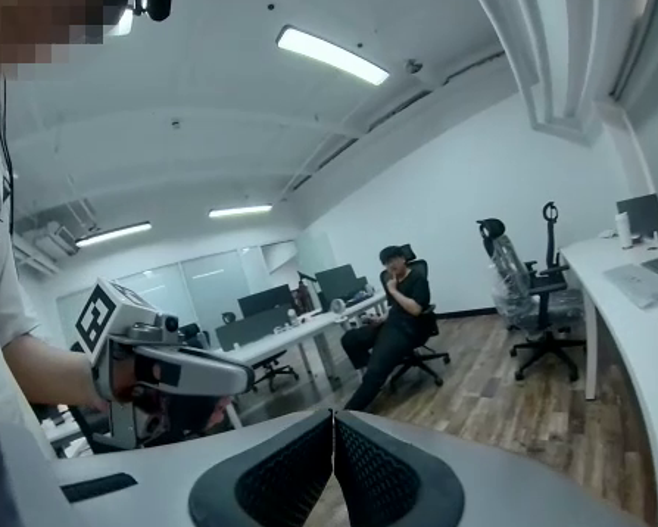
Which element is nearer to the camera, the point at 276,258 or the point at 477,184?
the point at 477,184

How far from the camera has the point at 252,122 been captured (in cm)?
282.0

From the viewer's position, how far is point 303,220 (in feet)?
17.234

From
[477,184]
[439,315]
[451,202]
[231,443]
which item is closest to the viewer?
[231,443]

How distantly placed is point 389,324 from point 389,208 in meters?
2.313

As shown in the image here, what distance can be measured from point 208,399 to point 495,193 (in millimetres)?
3121

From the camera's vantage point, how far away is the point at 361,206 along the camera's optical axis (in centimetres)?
389.1

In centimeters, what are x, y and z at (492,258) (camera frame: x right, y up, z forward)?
(109.2, 6.9, 130.9)

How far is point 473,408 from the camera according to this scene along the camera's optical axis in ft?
3.508

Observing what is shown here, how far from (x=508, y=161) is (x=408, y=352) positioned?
96.93 inches

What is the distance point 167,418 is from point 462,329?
2.982m

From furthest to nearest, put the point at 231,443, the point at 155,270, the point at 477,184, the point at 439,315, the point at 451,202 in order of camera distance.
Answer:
1. the point at 155,270
2. the point at 439,315
3. the point at 451,202
4. the point at 477,184
5. the point at 231,443

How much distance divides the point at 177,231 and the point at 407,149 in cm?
409.0

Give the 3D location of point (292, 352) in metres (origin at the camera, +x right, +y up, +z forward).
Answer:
(-0.665, -1.566, 3.713)

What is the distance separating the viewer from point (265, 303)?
2212mm

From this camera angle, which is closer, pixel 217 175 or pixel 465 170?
pixel 465 170

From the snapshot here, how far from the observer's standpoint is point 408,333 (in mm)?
1513

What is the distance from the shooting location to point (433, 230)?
2.978 m

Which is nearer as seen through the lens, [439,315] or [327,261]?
[439,315]

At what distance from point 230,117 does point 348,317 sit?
2659 mm

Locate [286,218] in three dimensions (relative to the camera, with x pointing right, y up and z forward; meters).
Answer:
(-0.980, 1.047, 5.158)

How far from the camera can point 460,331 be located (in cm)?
236.2

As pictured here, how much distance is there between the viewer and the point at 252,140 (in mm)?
3180
